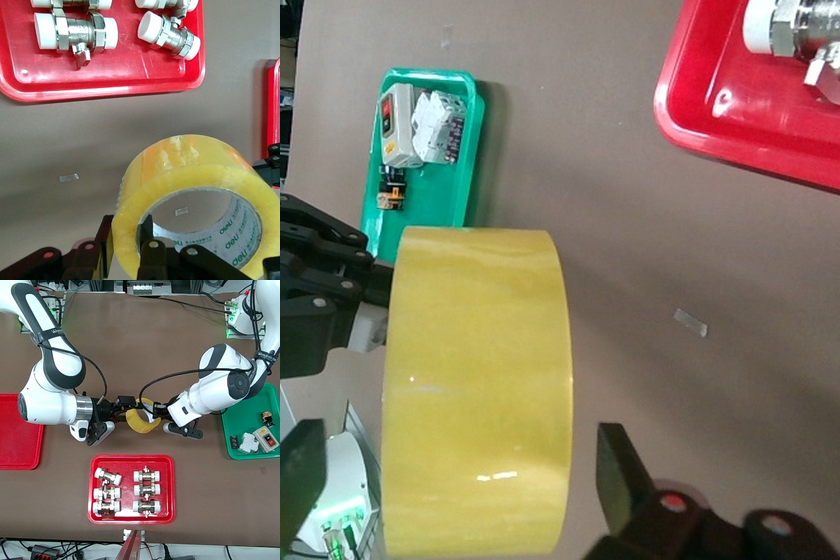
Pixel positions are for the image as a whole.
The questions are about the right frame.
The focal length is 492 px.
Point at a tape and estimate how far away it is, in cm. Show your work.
Pixel: (478, 369)
Edges: (383, 390), (573, 395)
Size in pixels = √((573 - 383)² + (395 - 390)²) = 190 px
Real size ≈ 5.0 cm
Depth = focal length × real size / size in pixels = 492 × 5.0 / 190 = 12.9 cm
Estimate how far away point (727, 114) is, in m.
0.337
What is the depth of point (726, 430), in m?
0.339
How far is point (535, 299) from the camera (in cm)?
14.2
